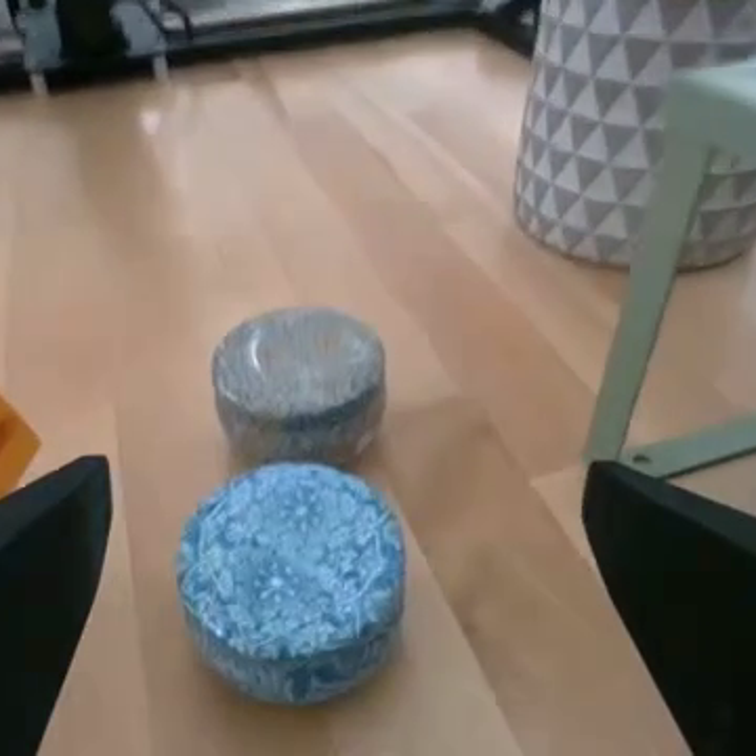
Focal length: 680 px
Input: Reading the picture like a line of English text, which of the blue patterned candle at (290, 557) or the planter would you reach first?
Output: the blue patterned candle
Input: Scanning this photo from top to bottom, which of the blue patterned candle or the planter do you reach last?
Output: the blue patterned candle
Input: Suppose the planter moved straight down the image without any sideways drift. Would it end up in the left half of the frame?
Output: no
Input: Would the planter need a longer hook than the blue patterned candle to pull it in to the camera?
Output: yes
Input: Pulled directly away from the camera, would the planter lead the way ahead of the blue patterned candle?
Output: yes
